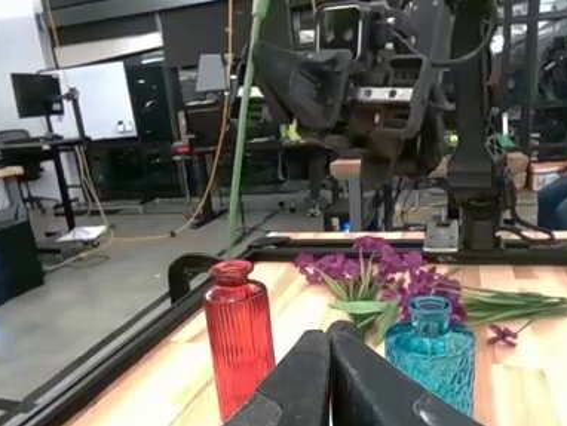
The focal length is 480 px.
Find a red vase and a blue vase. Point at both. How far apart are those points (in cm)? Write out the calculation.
Red vase: pixel (236, 297), depth: about 37.0 cm
Blue vase: pixel (431, 346), depth: about 32.8 cm
Difference across the image: about 14.0 cm
Depth difference = 37.0 - 32.8 = 4.2 cm
Total distance = sqrt(difference across the image^2 + depth difference^2) = sqrt(14.0^2 + 4.2^2) = 14.6 cm
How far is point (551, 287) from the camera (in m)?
0.611
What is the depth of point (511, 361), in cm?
45.6
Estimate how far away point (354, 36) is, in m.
0.391
